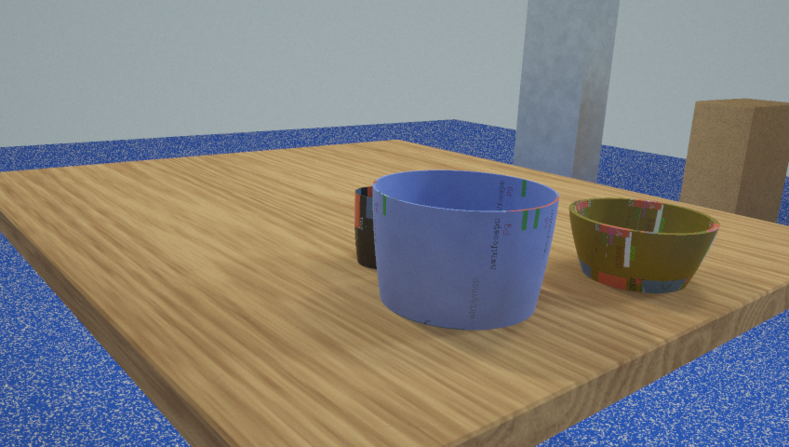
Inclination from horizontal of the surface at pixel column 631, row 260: 72°
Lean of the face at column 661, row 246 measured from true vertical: 14°
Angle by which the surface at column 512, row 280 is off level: 83°
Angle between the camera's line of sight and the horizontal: 16°
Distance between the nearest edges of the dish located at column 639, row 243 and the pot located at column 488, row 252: 49 millimetres
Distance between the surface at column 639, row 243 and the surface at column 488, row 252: 154 millimetres
